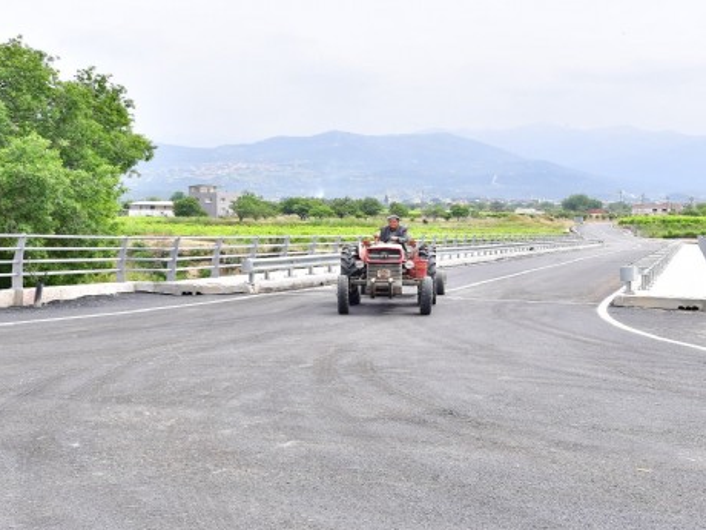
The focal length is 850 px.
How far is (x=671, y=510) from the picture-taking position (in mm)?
4786

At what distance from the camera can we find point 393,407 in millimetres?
7490

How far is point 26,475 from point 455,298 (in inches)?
627

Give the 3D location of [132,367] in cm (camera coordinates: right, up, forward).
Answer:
(-243, -114, 963)

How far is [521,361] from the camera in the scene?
1028cm

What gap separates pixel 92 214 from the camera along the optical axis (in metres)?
36.3

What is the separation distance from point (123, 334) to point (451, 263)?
28.8 meters

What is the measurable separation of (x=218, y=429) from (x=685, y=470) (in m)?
3.45

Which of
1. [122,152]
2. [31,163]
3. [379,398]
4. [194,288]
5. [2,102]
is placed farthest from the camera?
[122,152]

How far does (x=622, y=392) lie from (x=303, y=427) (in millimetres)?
3394

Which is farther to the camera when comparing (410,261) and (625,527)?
(410,261)

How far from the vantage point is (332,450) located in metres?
6.05

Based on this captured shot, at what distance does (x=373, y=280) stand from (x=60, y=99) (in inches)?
1245

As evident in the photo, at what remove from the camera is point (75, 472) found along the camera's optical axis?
554cm

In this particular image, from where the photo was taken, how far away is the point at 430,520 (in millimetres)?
4643

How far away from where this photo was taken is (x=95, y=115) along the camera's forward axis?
52948 millimetres

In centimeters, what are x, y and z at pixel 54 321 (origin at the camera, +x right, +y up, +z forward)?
(-487, -93, 1427)

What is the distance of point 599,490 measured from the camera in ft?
16.8

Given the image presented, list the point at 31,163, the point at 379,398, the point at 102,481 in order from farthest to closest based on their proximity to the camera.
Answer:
the point at 31,163, the point at 379,398, the point at 102,481

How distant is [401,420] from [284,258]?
16.5 meters

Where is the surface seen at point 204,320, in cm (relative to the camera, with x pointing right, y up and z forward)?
(-254, -95, 1487)

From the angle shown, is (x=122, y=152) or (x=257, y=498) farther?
(x=122, y=152)
